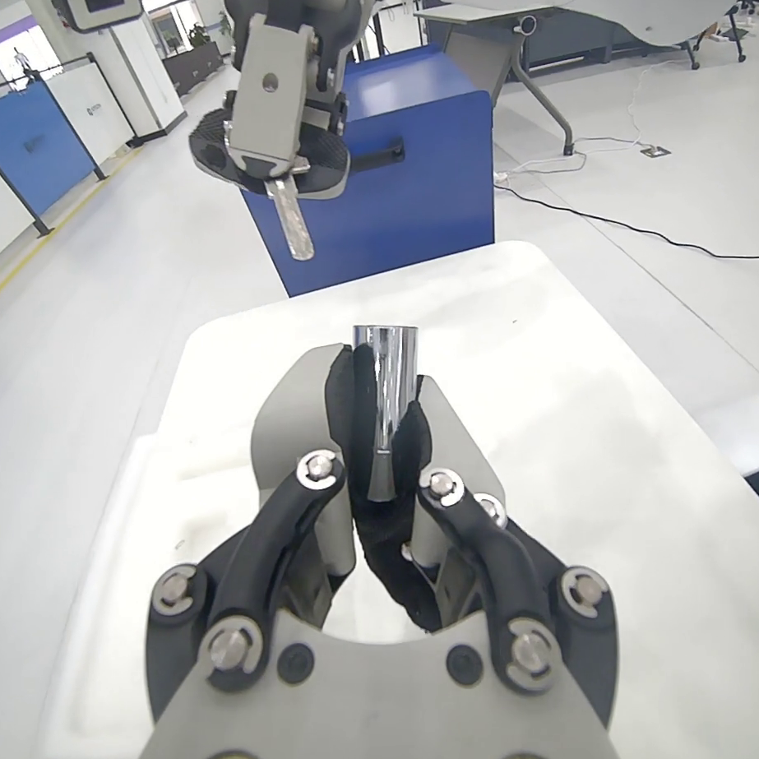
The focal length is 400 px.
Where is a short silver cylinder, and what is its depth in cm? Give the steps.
Position in the image: (392, 344)
Edges: (379, 501), (385, 326)
Size in the image = √((385 − 379)² + (501 − 326)²) = 175 px
Actual size ≈ 5.1 cm
Depth = focal length × actual size ÷ size in the image = 400 × 5.1 ÷ 175 = 11.7 cm
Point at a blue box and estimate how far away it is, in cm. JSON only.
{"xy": [425, 206], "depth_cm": 64.2}
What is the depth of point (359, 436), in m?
0.113
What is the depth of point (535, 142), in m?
2.465
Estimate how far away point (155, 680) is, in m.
0.059
